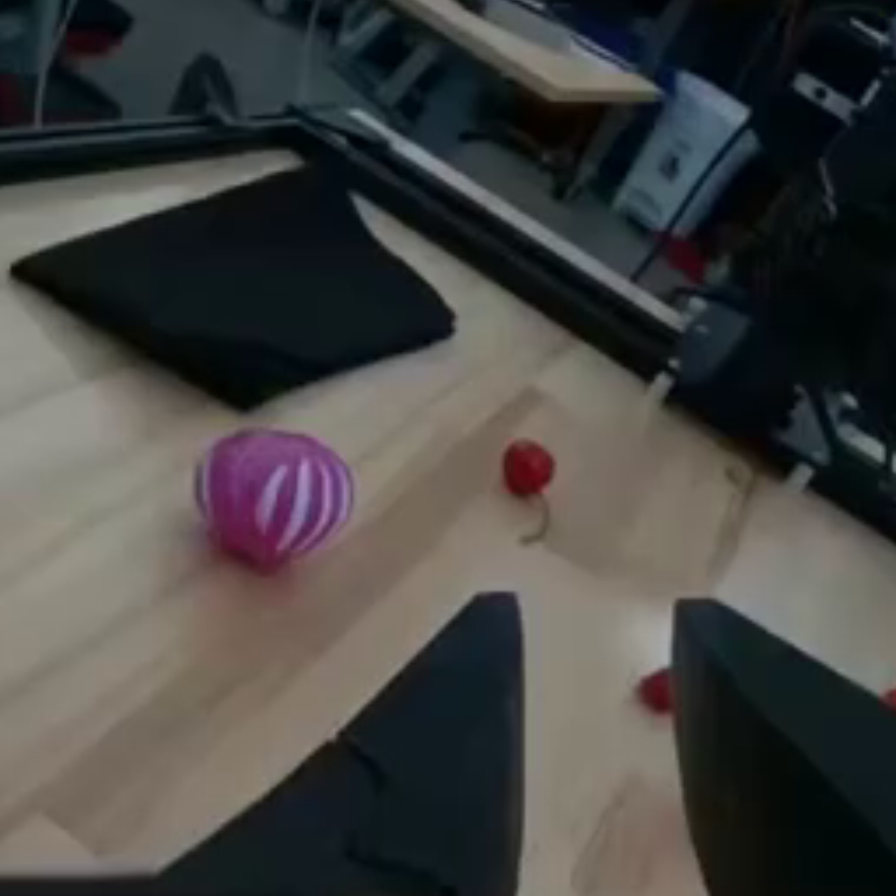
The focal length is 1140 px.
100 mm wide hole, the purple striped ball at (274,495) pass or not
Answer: yes
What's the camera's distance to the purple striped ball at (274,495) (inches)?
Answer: Looks like 15 in.
